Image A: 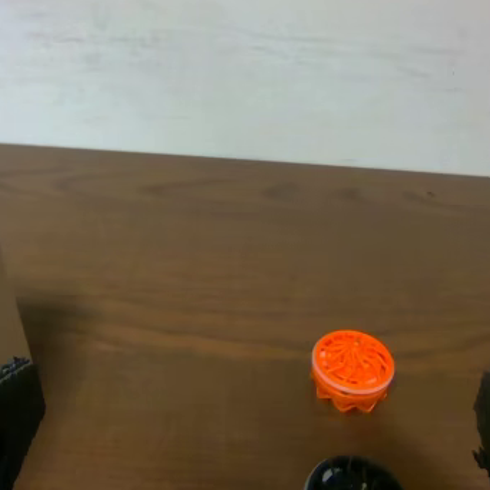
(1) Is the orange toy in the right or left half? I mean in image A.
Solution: right
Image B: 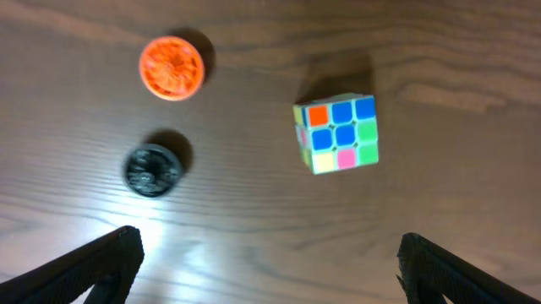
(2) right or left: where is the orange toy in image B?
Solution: left
